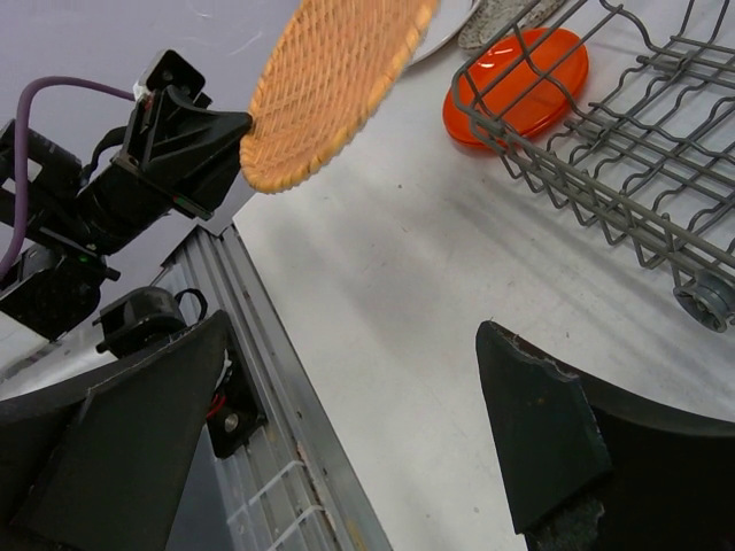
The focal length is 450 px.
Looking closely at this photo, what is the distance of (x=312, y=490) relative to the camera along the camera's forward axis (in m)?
0.395

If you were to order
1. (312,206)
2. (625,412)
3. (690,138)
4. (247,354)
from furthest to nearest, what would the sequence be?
(312,206)
(247,354)
(690,138)
(625,412)

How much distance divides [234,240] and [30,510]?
67.3 cm

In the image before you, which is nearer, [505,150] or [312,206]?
[505,150]

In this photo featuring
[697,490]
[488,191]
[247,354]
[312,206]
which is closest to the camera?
[697,490]

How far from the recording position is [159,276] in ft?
2.546

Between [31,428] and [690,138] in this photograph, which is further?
[690,138]

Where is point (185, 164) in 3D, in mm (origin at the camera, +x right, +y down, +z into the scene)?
(-126, -81, 309)

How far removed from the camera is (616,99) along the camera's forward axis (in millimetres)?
402

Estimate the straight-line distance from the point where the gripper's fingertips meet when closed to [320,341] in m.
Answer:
0.333

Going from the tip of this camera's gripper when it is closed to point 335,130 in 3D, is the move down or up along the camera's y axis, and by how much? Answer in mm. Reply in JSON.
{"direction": "up", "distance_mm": 85}

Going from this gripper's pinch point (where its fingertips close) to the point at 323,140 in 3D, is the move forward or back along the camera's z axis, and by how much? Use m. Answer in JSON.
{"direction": "forward", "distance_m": 0.068}

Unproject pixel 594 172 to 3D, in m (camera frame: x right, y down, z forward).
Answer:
(0.191, -0.093, 0.378)

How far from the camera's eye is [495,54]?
19.70 inches

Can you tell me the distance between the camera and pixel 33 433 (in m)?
0.065

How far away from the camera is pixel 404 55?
0.182 meters

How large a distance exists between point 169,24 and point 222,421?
52.0 cm

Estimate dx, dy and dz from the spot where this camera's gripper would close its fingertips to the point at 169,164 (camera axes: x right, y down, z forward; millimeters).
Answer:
(-130, -97, 159)

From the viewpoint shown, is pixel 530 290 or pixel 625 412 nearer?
pixel 625 412

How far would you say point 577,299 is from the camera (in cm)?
34.0

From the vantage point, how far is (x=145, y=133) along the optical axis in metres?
0.338

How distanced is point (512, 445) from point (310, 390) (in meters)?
0.359

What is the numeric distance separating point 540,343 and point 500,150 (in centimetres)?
16.3

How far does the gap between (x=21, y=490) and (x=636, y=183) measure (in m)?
0.404

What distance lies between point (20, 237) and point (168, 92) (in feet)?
0.523

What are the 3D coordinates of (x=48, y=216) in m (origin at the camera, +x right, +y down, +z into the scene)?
(-0.252, -0.052, 0.352)

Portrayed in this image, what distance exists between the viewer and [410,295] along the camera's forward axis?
17.16 inches
